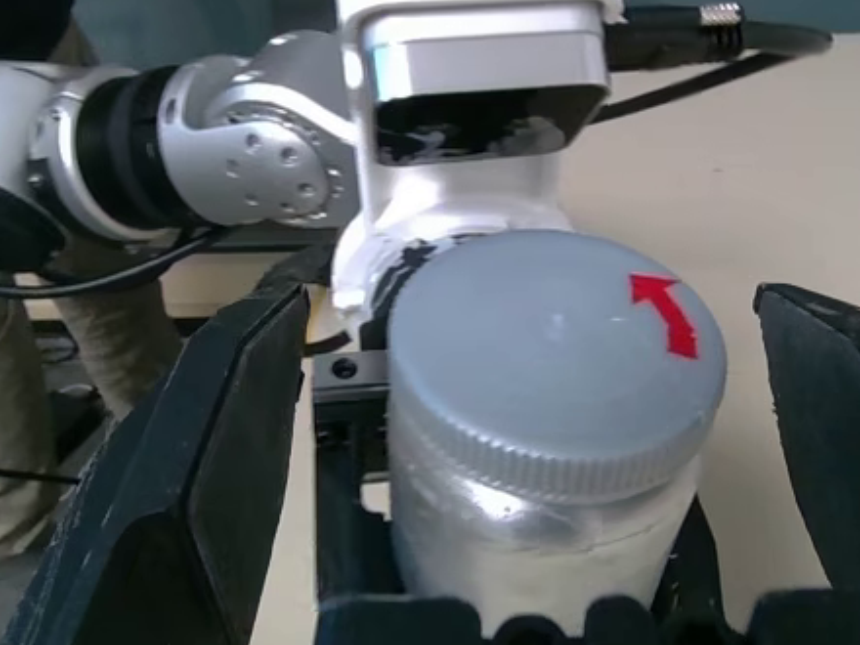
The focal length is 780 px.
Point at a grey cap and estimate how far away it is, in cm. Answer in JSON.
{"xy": [558, 366], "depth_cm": 9.9}
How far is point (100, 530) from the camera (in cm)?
7.2
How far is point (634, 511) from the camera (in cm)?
9.7
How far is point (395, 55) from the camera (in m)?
0.12
